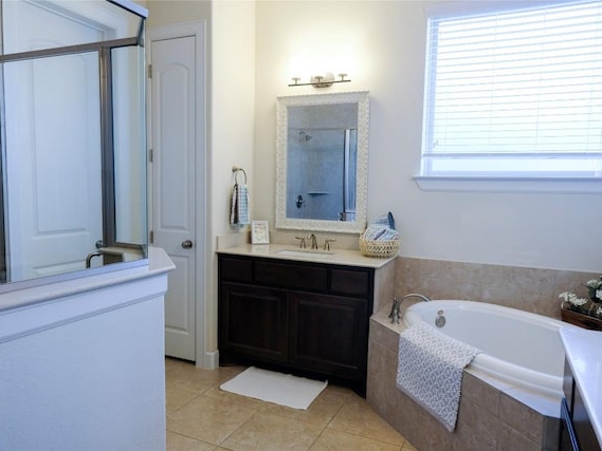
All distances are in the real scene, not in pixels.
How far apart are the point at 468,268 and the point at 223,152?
6.21 ft

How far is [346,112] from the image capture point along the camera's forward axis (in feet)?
10.5

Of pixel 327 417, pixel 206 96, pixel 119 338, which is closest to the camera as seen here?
pixel 119 338

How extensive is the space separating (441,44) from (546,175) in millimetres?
1120

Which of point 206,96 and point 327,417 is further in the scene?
point 206,96

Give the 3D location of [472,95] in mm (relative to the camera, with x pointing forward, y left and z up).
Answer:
(2915, -1157, 878)

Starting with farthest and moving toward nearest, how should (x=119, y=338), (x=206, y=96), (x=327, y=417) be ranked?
1. (x=206, y=96)
2. (x=327, y=417)
3. (x=119, y=338)

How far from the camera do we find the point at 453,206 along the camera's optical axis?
296 centimetres

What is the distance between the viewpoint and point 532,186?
2.75 m

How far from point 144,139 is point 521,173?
2.31m

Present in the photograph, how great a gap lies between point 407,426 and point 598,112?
2163 millimetres

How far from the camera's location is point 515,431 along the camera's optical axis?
164 centimetres

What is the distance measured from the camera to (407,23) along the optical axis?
3.01 m

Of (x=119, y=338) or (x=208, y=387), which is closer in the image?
(x=119, y=338)

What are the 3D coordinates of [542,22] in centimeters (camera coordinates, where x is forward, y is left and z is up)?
(271, -152, 128)

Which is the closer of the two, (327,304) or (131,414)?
(131,414)

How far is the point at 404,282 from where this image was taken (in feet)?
10.2

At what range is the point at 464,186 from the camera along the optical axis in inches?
115

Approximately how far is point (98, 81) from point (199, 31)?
1.23 metres

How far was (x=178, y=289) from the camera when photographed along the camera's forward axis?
3.17 metres

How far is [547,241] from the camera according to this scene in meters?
2.75

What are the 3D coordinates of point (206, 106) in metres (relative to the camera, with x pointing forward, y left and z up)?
(2.95, 0.64, 0.82)

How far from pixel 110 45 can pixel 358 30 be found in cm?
191
